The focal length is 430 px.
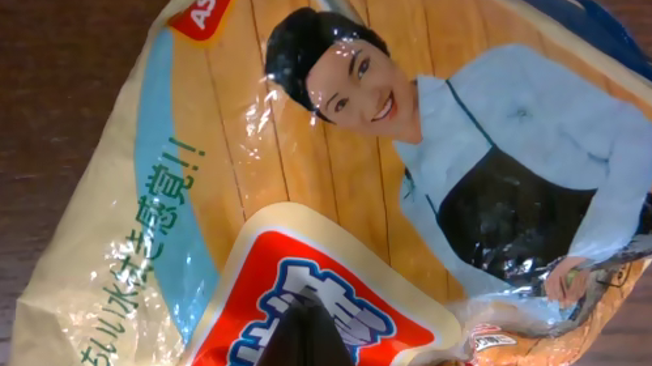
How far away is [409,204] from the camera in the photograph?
8.2 cm

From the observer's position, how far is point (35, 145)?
3.85 inches

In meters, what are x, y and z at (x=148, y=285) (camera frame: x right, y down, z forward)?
(-0.036, 0.020, 0.083)

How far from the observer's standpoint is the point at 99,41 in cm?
9.4

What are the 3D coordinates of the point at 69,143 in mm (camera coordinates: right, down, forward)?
(-62, -10, 99)

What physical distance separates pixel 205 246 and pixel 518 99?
65 mm

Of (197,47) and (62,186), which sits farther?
(62,186)

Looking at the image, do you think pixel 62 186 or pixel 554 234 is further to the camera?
pixel 62 186

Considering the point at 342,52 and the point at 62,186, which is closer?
the point at 342,52

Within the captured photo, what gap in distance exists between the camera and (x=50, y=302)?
3.34 inches

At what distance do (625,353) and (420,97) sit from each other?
12.6 centimetres

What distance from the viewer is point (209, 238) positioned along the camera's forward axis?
82 mm

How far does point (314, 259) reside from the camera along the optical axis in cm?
8.3

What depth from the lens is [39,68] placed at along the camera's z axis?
0.094 metres

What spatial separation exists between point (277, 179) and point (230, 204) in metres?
0.010

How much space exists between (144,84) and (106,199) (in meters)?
0.024

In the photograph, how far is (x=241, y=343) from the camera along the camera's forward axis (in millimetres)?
87

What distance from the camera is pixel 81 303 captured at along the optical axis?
0.276 feet

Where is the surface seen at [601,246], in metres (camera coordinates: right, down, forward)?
(0.052, 0.012, 0.082)

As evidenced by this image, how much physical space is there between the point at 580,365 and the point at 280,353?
0.119 m

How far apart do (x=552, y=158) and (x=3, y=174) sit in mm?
121
